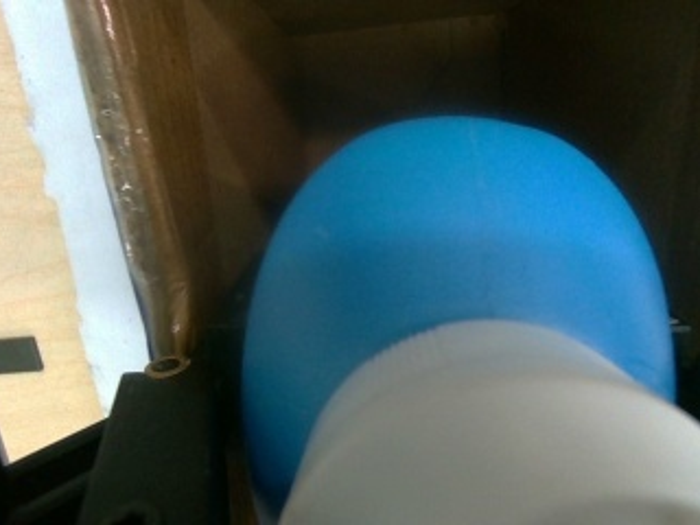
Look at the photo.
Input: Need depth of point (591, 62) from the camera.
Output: 13.0 centimetres.
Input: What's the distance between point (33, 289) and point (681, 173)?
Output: 30.1 centimetres.
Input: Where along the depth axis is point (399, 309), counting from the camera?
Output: 7.5 centimetres.
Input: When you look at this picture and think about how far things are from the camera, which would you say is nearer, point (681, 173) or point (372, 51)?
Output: Point (681, 173).
